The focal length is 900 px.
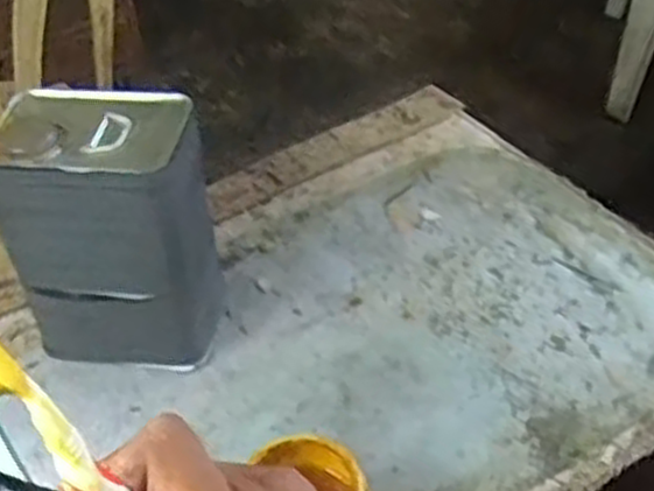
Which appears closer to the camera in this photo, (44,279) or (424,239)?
(44,279)

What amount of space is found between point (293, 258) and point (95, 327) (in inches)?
8.95

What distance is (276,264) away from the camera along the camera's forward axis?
3.055 ft

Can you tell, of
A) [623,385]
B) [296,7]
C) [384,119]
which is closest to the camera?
[623,385]

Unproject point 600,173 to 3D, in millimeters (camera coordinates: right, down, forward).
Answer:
(572, -151, 1903)

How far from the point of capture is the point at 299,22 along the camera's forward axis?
2143 millimetres

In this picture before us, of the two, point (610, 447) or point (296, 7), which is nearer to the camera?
point (610, 447)

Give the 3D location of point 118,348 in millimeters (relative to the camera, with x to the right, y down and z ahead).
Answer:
(-190, 93, 818)

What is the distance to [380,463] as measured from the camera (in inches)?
29.53

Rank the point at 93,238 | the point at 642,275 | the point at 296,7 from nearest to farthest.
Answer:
the point at 93,238, the point at 642,275, the point at 296,7

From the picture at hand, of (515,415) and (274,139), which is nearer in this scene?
(515,415)

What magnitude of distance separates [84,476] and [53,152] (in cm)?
48.5

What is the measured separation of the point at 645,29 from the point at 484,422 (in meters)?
1.244

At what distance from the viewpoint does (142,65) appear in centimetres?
190.1

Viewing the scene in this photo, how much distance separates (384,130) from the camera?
108.7 cm

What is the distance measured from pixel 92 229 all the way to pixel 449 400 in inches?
13.25

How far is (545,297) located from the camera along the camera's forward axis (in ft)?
2.872

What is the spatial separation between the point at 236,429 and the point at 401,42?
1449 millimetres

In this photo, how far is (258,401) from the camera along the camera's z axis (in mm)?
802

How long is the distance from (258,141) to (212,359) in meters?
1.016

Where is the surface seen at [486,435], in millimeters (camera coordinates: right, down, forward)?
(133, 159, 762)

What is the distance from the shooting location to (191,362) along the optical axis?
0.830 metres

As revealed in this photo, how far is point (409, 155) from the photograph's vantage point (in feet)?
3.463
